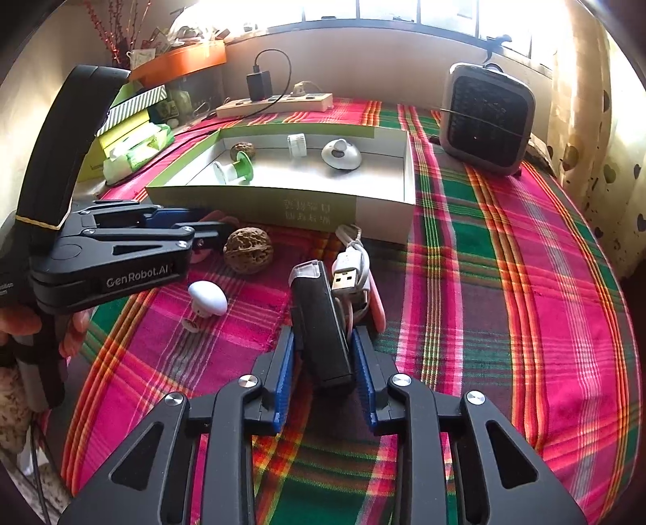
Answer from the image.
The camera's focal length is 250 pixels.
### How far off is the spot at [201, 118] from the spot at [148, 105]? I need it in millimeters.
About 163 mm

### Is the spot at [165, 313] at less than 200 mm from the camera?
Yes

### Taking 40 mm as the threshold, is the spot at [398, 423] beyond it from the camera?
Yes

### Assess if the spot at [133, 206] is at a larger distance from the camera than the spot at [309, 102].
No

